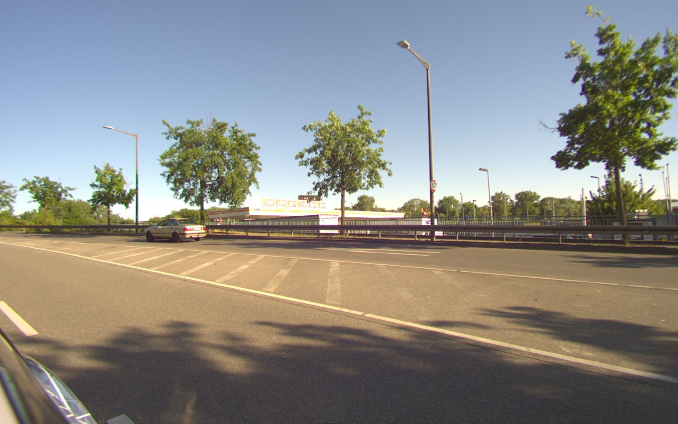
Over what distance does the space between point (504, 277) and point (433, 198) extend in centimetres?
911

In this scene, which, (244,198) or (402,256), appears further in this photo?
(244,198)

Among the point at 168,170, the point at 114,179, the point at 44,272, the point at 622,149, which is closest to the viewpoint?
the point at 44,272

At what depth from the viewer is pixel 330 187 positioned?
21.3 metres

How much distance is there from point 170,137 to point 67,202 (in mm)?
25328

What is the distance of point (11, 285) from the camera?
8.11m

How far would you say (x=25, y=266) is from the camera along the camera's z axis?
11.4 m

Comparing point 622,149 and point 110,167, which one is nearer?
point 622,149

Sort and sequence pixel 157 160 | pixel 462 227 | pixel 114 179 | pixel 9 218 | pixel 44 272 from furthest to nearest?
1. pixel 9 218
2. pixel 114 179
3. pixel 157 160
4. pixel 462 227
5. pixel 44 272

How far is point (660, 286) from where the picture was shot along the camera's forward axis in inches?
262

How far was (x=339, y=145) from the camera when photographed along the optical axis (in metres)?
19.0

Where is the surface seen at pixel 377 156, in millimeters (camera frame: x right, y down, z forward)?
(2368, -2853, 19102)

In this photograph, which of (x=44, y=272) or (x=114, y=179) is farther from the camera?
(x=114, y=179)

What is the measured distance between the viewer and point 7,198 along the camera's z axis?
4534 centimetres

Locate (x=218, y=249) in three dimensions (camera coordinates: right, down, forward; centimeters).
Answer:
(-523, 173, 1599)

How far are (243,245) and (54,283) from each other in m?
10.4

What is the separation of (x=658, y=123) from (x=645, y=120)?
1.18 ft

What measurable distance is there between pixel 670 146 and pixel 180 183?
2745cm

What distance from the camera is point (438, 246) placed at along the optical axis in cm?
1570

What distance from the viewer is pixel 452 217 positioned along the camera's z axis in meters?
19.6

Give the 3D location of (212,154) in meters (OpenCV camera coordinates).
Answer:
(-10.25, -4.64, 29.81)

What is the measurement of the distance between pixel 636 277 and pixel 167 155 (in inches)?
1003

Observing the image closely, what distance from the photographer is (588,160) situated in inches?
565
